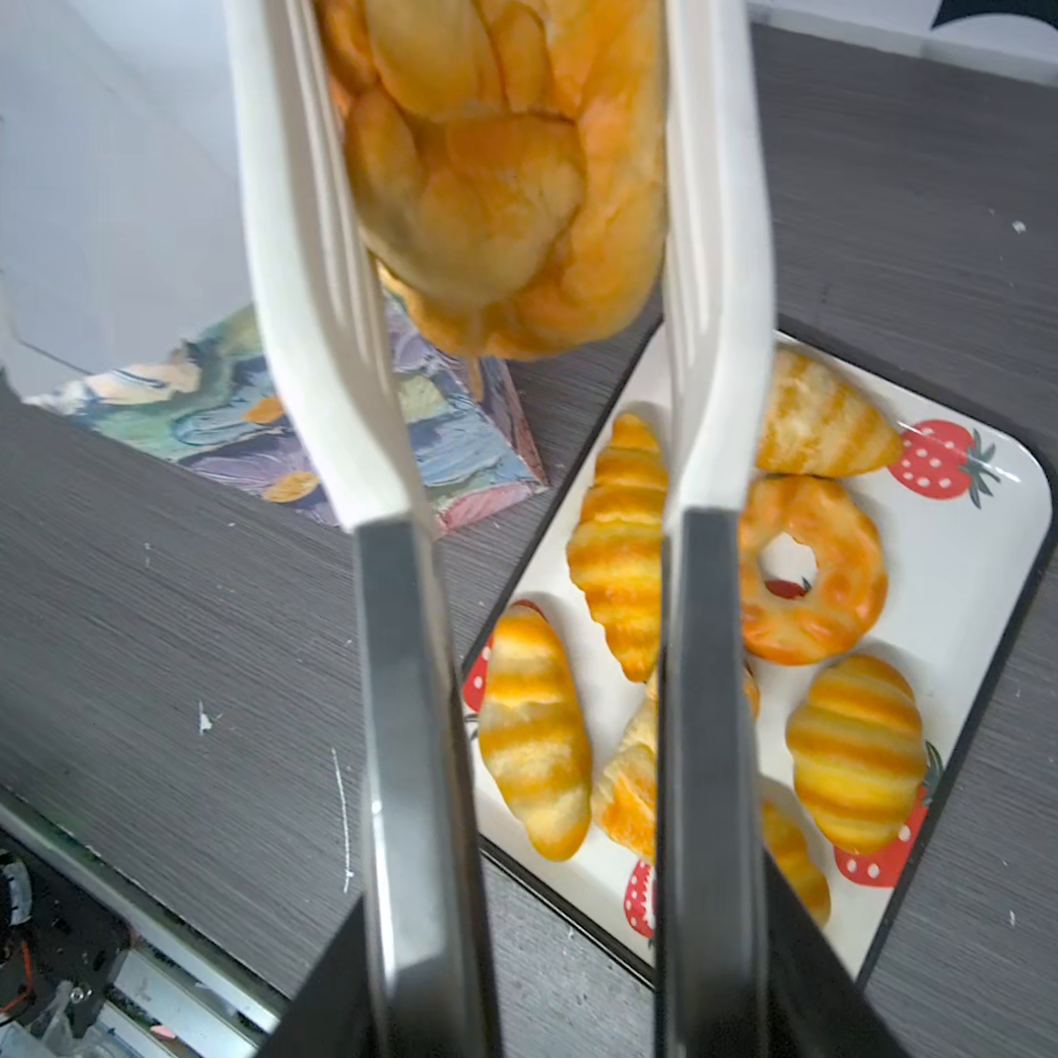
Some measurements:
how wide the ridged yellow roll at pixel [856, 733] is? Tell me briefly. Roughly 0.066 m.
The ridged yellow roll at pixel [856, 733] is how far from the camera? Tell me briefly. Its depth is about 0.343 m.
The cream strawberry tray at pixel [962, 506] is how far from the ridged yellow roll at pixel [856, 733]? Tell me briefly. Best guess: 0.150 m.
